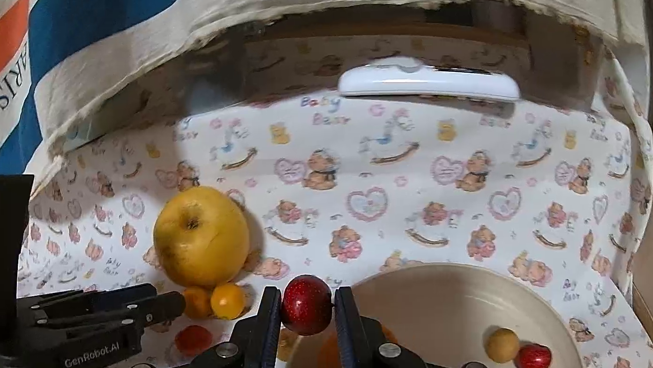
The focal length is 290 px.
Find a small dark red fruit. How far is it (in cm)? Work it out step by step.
Pixel: (306, 305)
Edge pixels: (304, 336), (309, 274)
Size in the image = √((309 - 304)² + (336 - 274)²) = 62 px
Physical size ≈ 2.7 cm
Distance = focal length × physical size / size in the image = 290 × 2.7 / 62 = 12.6 cm
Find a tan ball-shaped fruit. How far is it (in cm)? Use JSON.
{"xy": [502, 344], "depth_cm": 14.3}
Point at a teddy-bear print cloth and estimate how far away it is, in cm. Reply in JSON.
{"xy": [401, 195], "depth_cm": 23.4}
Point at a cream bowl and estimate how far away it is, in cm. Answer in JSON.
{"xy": [458, 279], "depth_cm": 19.5}
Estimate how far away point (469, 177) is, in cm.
21.2
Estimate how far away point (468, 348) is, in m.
0.160
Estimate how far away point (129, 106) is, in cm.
31.6
